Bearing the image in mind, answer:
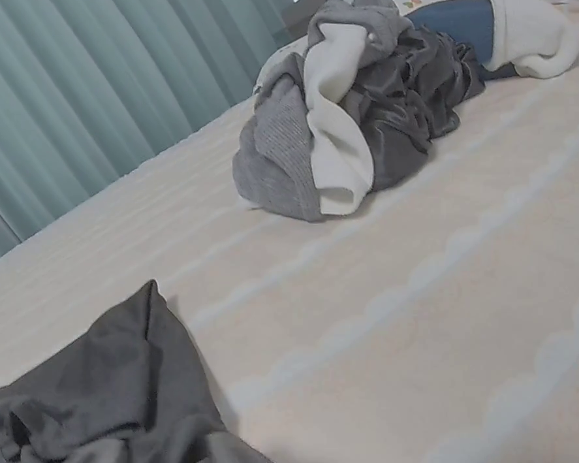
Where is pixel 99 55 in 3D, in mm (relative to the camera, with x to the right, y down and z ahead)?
(-744, -785, 1213)

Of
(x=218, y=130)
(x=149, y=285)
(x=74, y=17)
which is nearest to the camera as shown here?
(x=149, y=285)

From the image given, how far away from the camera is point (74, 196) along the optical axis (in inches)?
51.90

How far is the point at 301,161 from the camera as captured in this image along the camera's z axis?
0.867 feet

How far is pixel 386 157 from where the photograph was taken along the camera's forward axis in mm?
267

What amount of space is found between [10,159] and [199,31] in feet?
3.399

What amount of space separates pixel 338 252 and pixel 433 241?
0.058 m

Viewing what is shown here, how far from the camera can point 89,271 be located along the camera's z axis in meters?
0.380

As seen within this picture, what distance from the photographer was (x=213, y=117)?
59.53 inches

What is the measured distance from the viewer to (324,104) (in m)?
0.253

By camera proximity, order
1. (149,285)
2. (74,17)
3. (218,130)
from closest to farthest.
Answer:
(149,285) → (218,130) → (74,17)

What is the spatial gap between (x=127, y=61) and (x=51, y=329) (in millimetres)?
1377

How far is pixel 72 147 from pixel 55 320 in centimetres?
128.2

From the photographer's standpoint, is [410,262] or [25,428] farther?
[410,262]

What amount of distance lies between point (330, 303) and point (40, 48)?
5.239ft

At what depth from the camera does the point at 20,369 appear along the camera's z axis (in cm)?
22.5

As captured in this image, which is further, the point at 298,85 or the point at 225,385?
the point at 298,85

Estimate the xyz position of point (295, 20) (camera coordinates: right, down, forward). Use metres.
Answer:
(0.082, -0.923, 1.436)

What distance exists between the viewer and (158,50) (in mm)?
1320

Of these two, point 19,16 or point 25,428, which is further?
point 19,16

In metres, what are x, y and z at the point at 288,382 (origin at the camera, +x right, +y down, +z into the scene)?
(0.002, 0.069, 0.152)

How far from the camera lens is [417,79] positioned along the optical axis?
0.292 m

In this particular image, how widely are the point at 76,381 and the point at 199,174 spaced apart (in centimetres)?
45.4
